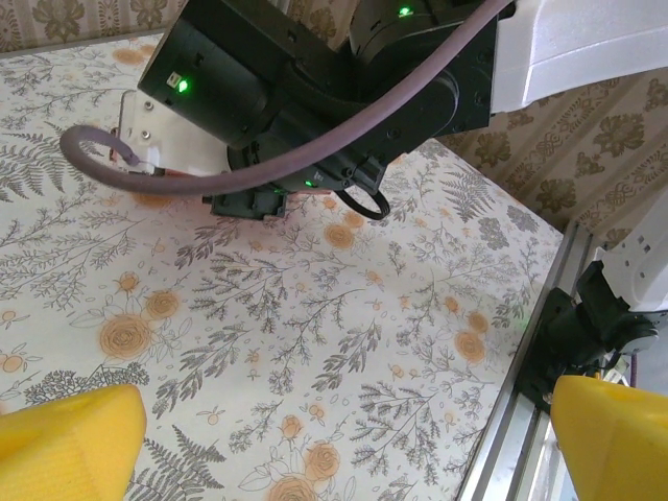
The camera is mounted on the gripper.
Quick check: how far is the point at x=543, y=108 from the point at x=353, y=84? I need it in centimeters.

Looks like 57.4 centimeters.

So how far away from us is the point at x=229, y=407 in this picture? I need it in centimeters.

About 34.1 centimeters from the camera.

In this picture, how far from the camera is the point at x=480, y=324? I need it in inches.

19.7 inches or so.

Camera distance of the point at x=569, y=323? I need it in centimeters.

That's 47.6 centimeters.

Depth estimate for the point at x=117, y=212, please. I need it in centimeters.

It's roughly 41.8 centimeters from the lens.

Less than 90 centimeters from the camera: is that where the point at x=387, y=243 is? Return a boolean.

True

